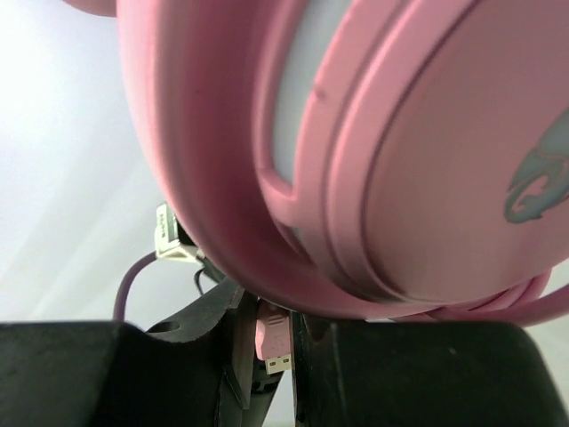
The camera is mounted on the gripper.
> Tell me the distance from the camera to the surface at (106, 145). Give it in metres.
about 0.62 m
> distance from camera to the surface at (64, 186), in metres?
about 0.61 m
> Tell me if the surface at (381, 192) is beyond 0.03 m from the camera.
yes
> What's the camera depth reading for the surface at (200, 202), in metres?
about 0.07 m
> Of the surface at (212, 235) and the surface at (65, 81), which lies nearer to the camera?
the surface at (212, 235)
